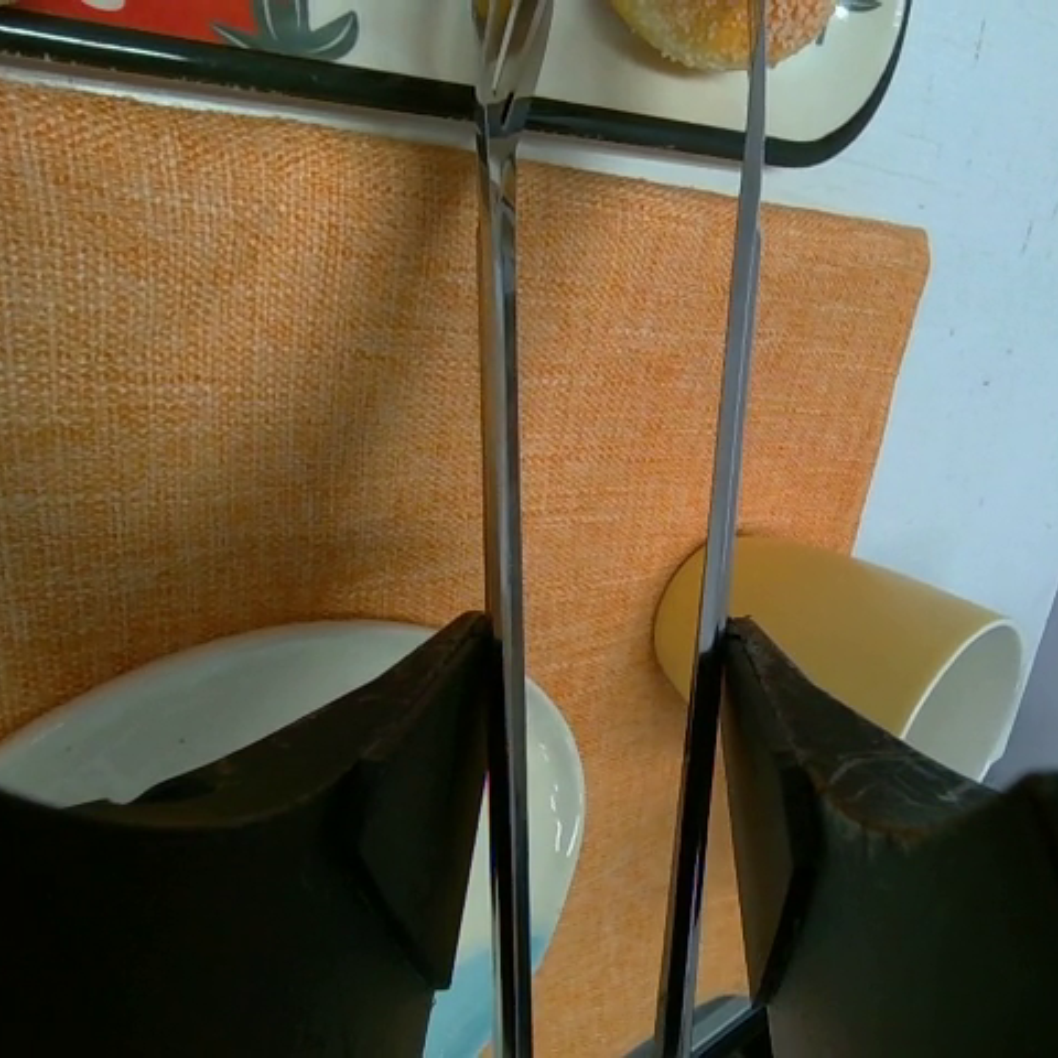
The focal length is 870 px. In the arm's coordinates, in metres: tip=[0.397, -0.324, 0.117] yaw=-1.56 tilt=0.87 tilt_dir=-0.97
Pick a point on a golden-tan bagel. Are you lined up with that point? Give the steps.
Golden-tan bagel: pixel (702, 34)
Spot straight below the gripper: (359, 495)
Gap right in the picture ≈ 0.090 m
Gap up in the picture ≈ 0.099 m
Picture right, in the arm's axes = (cos(yaw), sin(yaw)) = (cos(-1.56), sin(-1.56)) = (0.011, -1.000)
Picture up, in the arm's axes = (-sin(yaw), cos(yaw)) = (1.000, 0.011)
Move = gap right × picture right + gap up × picture up = 0.090 × (0.011, -1.000) + 0.099 × (1.000, 0.011) = (0.100, -0.089) m
New position = tip + move = (0.397, -0.324) + (0.100, -0.089) = (0.497, -0.413) m
Length of the move = √(0.100² + (-0.089)²) = 0.134 m
Lined up (within 0.02 m)? 0.134 ≥ 0.02, so no
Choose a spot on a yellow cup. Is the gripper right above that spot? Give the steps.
Yellow cup: pixel (926, 662)
Spot straight below the gripper: (359, 495)
Gap right in the picture ≈ 0.107 m
Gap up in the picture ≈ -0.051 m
Picture right, in the arm's axes = (cos(yaw), sin(yaw)) = (cos(-1.56), sin(-1.56)) = (0.011, -1.000)
Picture up, in the arm's axes = (-sin(yaw), cos(yaw)) = (1.000, 0.011)
Move = gap right × picture right + gap up × picture up = 0.107 × (0.011, -1.000) + (-0.051) × (1.000, 0.011) = (-0.050, -0.108) m
New position = tip + move = (0.397, -0.324) + (-0.050, -0.108) = (0.347, -0.432) m
Length of the move = √((-0.050)² + (-0.108)²) = 0.119 m
Lined up (within 0.02 m)? 0.119 ≥ 0.02, so no
